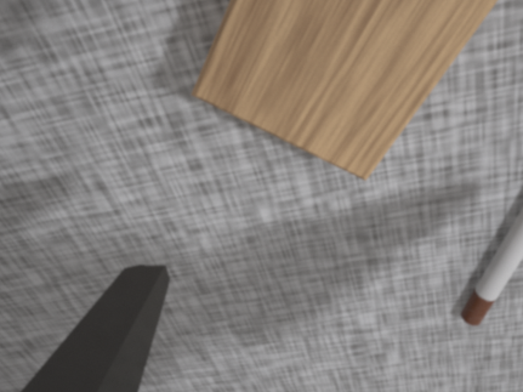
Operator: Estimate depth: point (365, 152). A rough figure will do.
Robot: Depth: 11 centimeters.
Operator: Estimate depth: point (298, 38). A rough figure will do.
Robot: Depth: 10 centimeters.
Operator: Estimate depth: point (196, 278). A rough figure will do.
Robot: Depth: 17 centimeters.
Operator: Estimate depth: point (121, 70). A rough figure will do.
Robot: Depth: 13 centimeters.
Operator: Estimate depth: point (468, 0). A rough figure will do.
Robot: Depth: 9 centimeters.
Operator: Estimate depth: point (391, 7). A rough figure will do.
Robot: Depth: 9 centimeters.
